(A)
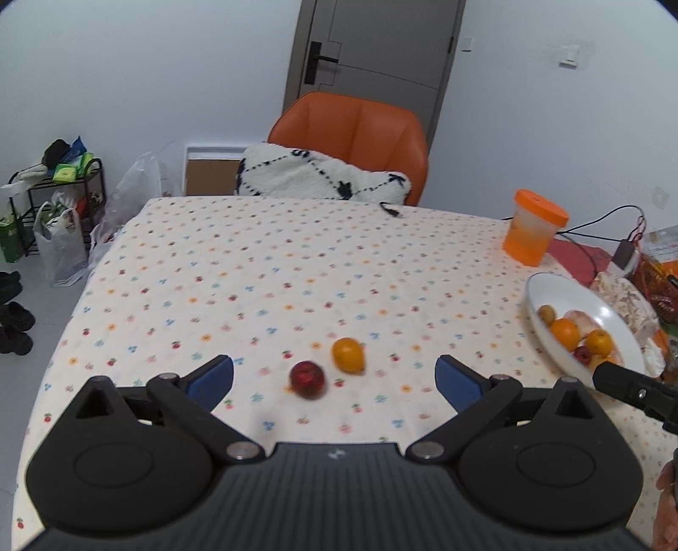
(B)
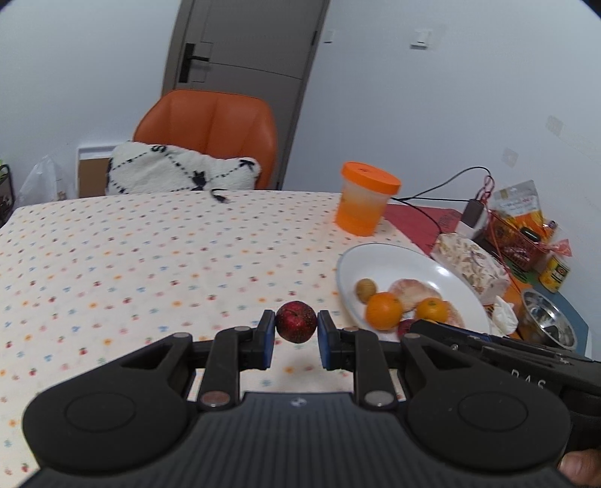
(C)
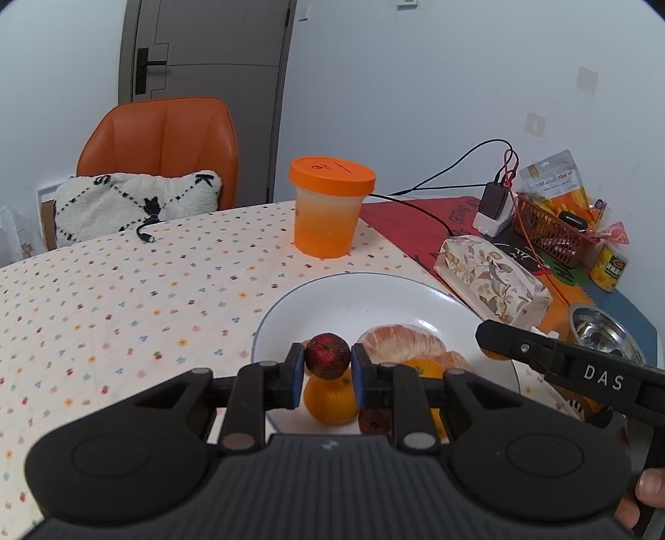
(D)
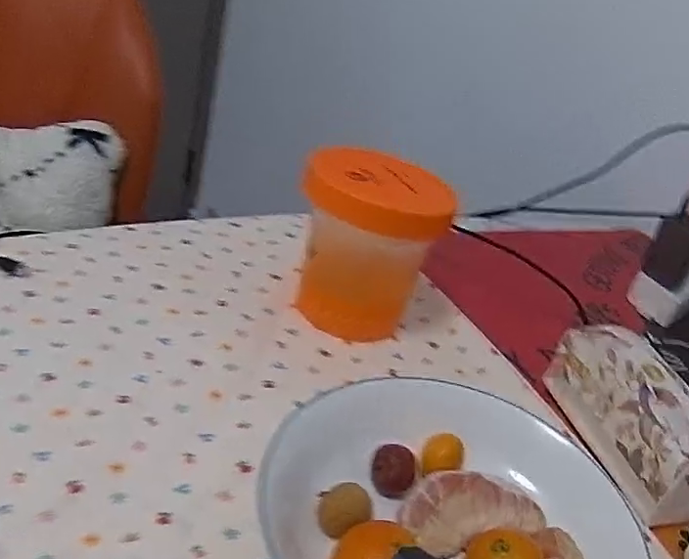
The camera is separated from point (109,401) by 15.1 inches.
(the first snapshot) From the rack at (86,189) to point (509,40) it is 85.8 inches.
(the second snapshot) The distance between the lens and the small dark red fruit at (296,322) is 5.8 inches.
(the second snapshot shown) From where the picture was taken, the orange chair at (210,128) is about 33.1 inches away.
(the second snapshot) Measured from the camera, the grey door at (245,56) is 52.0 inches away.
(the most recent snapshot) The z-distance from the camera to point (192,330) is 18.2 inches.
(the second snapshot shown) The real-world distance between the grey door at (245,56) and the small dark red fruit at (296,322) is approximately 66.5 inches.
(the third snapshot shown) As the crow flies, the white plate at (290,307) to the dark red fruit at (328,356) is 4.2 inches.
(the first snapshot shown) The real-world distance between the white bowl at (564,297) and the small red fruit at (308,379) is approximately 14.7 inches.
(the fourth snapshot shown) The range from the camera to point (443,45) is 48.1 inches.
